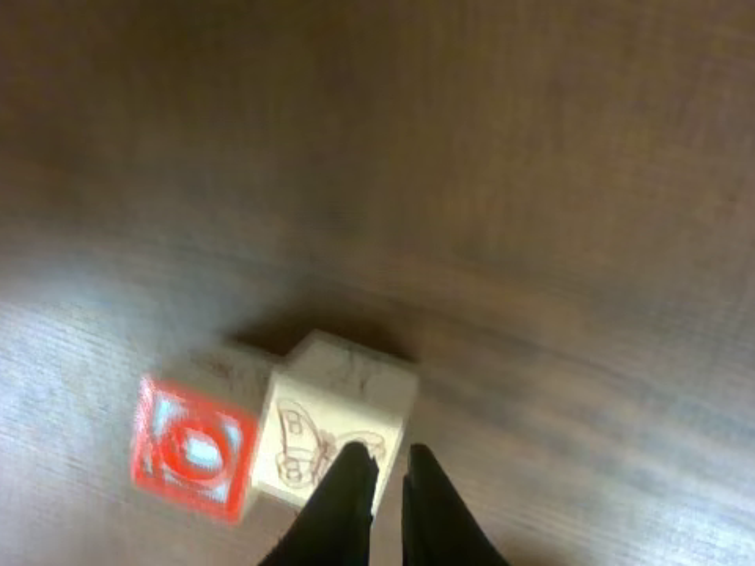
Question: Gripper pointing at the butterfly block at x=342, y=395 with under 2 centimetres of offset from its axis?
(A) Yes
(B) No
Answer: (A) Yes

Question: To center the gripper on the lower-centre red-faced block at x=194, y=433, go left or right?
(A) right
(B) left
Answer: (B) left

